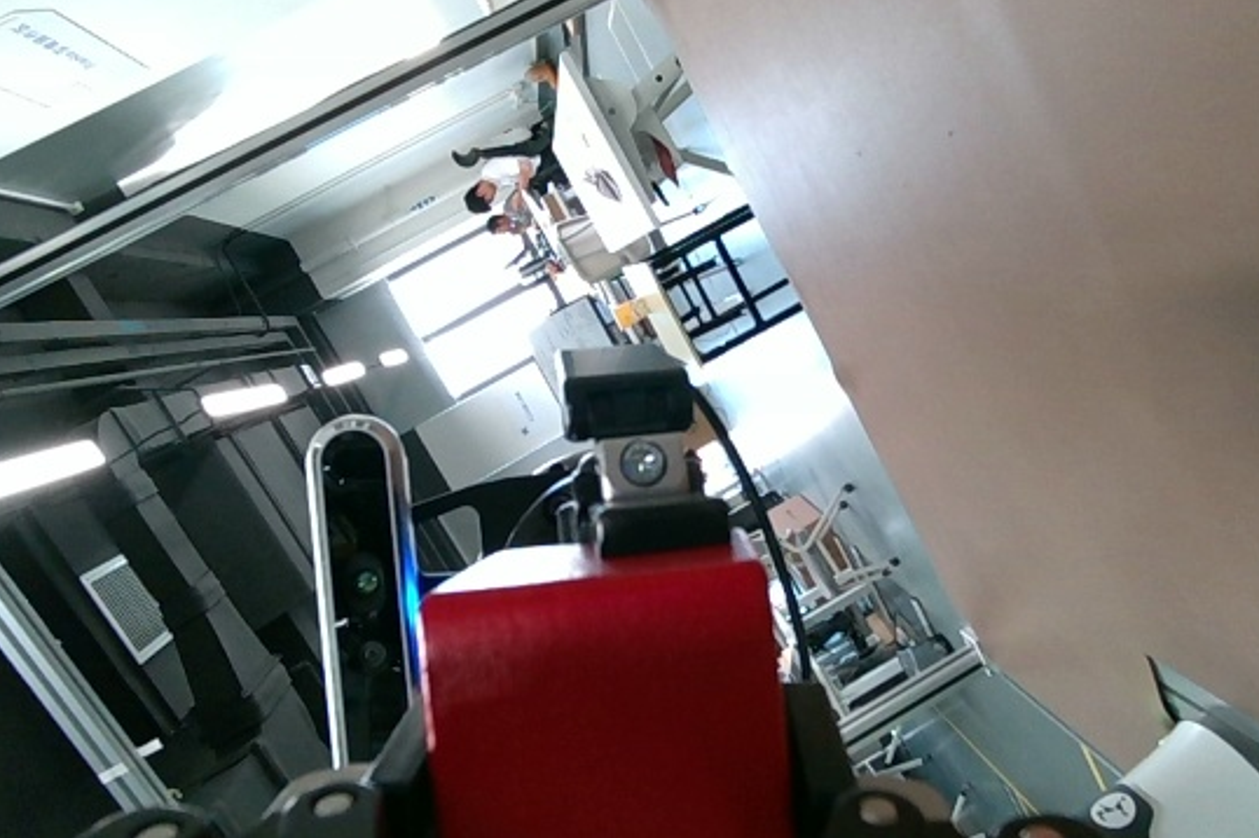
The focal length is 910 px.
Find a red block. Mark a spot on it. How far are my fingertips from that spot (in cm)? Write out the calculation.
Where the fingertips would meet: at (636, 726), depth ≈ 16.4 cm
Red block: at (604, 754), depth ≈ 12.8 cm
Forward = object depth - fingertip depth = 12.8 - 16.4 = -3.6 cm
Right of the fingertips ≈ -0.2 cm
Down from the fingertips ≈ -0.9 cm
Total distance = sqrt(forward^2 + right^2 + down^2) = sqrt((-3.6)^2 + (-0.2)^2 + (-0.9)^2) = 3.7 cm
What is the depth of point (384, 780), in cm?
12.2
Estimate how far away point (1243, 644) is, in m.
0.661
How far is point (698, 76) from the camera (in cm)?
123.1
